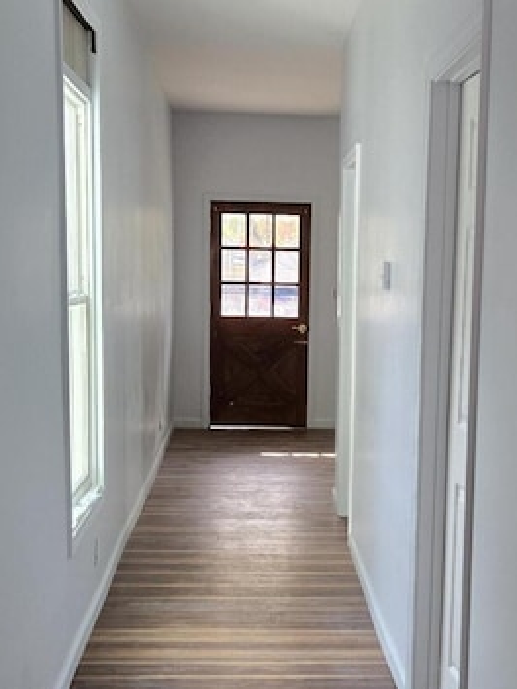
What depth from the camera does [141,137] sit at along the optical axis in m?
6.23

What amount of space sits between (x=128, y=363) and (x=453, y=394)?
101 inches

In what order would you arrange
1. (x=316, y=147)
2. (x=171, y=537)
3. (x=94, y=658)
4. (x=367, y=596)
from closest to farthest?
(x=94, y=658), (x=367, y=596), (x=171, y=537), (x=316, y=147)

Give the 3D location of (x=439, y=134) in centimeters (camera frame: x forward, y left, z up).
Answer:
(314, -54, 62)

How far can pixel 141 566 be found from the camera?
496 cm

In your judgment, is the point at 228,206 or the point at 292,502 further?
the point at 228,206

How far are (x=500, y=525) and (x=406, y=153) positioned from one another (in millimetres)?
1755

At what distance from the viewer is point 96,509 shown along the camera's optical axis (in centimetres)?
419

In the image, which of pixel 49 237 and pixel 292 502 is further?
pixel 292 502

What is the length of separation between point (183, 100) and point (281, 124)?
95cm

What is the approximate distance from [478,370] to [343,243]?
381 centimetres

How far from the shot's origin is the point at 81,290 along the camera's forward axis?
4.12 metres

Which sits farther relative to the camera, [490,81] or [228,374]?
[228,374]

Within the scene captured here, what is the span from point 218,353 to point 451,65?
6.46 m

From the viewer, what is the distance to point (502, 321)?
227cm

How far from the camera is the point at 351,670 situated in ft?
12.2

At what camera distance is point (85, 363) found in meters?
4.23

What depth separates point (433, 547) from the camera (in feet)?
10.6

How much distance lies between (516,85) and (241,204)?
7019mm

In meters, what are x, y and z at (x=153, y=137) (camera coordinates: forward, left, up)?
(7.12, 0.69, 1.36)

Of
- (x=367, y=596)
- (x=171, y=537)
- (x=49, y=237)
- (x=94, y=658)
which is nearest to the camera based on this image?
(x=49, y=237)

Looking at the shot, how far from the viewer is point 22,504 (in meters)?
2.78

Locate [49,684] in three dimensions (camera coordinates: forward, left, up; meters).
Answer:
(3.18, 0.64, -1.05)
